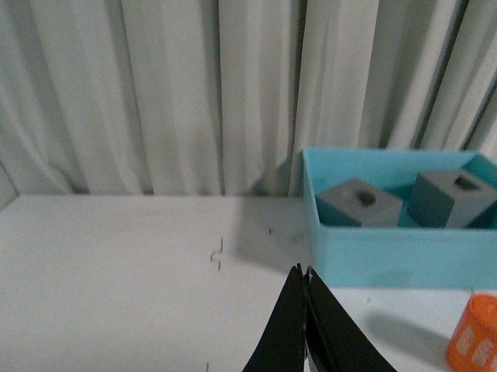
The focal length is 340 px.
How far across, left or right, is the orange cylinder at <489, 325> from the jaws?
Answer: 7.7 inches right
how much further does the gripper need to advance to be level with the orange cylinder at <489, 325>
Answer: 5.0 inches
Which vertical way does the arm shift, in its camera's picture, to aim straight at the orange cylinder at <489, 325>?
Answer: Down
